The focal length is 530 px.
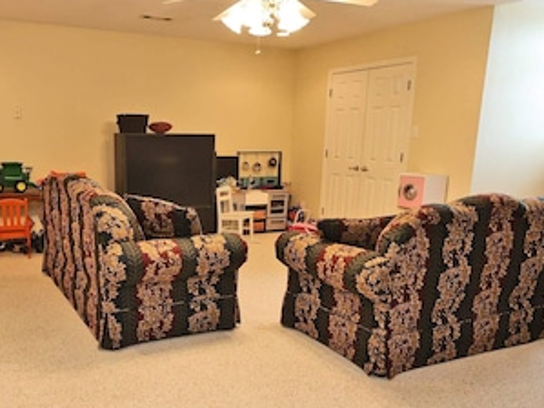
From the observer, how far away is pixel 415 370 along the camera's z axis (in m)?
3.00

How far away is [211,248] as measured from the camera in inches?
127

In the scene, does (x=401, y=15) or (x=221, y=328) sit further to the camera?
(x=401, y=15)

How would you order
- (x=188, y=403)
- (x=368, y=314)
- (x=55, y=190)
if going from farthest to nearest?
(x=55, y=190) > (x=368, y=314) > (x=188, y=403)

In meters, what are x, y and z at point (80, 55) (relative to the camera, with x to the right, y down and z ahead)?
(-2.14, -1.64, 5.77)

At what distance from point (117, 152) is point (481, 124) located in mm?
3732

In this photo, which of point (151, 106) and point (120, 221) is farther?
point (151, 106)

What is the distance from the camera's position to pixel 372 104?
6382 millimetres

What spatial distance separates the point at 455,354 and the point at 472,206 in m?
0.87

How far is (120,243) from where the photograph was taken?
2.91 metres

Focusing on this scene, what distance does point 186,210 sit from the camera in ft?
11.1

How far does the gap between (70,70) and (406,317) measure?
180 inches

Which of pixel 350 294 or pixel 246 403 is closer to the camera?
pixel 246 403

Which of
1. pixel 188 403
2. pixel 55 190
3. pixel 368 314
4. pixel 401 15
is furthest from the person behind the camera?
pixel 401 15

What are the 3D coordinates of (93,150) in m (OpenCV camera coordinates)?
(-2.10, -0.62, 5.98)

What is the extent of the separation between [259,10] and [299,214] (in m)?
3.95

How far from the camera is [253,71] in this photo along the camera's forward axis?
283 inches

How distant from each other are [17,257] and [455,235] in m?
4.21

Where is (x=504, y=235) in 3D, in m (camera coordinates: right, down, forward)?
(1.25, 0.19, 3.16)

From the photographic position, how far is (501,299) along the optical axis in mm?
3317

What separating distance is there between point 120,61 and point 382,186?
332 centimetres

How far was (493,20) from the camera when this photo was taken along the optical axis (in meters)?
5.23

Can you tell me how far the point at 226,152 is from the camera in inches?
280
